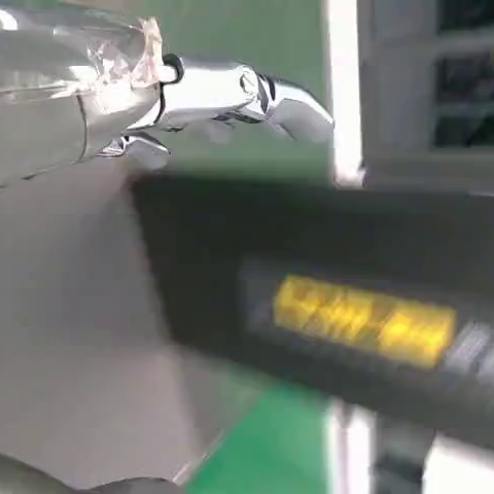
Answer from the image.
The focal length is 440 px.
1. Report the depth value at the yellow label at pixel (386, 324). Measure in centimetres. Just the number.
23.1
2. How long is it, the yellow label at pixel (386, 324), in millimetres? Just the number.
99
